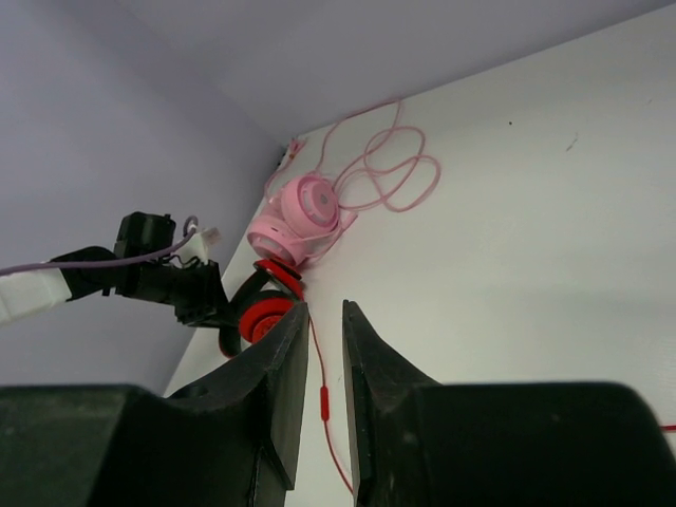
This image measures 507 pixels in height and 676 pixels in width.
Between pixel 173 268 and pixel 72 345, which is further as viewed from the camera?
pixel 72 345

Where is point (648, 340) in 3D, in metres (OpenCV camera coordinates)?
(0.238, 0.065, 0.318)

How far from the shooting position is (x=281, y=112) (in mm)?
920

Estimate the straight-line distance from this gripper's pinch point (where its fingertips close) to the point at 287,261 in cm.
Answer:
51.8

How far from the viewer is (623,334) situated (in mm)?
331

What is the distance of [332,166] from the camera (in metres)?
0.792

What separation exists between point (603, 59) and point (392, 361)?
55.8 centimetres

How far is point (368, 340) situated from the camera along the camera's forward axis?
104 millimetres

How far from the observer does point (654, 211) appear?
14.27 inches

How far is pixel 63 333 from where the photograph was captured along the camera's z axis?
2.406 feet

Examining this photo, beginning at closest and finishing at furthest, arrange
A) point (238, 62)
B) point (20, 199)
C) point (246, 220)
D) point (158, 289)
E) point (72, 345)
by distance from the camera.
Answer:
1. point (158, 289)
2. point (20, 199)
3. point (72, 345)
4. point (238, 62)
5. point (246, 220)

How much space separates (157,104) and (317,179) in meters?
0.429

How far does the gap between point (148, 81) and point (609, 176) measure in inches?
32.52

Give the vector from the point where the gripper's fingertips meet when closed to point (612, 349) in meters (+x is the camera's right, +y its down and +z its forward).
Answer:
(0.223, 0.055, 0.182)

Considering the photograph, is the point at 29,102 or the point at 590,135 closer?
the point at 590,135

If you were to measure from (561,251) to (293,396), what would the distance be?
15.03 inches

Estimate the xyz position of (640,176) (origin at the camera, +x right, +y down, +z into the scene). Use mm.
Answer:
(282, -75, 387)

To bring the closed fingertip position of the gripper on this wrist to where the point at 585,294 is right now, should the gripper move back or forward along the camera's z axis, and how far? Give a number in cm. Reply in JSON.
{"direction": "forward", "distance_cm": 21.9}

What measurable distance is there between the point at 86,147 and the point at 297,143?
417 millimetres

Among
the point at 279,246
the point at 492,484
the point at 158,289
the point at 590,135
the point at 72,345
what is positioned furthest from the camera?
the point at 72,345

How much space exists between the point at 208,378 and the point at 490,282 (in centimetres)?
40.2

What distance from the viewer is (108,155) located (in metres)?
0.784

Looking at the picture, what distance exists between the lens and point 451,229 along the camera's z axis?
0.514 m

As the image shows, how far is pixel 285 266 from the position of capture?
2.127 ft

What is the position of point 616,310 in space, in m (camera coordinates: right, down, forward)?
(0.230, 0.045, 0.344)

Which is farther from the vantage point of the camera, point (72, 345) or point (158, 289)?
point (72, 345)

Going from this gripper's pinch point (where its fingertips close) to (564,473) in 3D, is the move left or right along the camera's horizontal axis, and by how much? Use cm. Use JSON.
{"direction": "right", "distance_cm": 2.1}
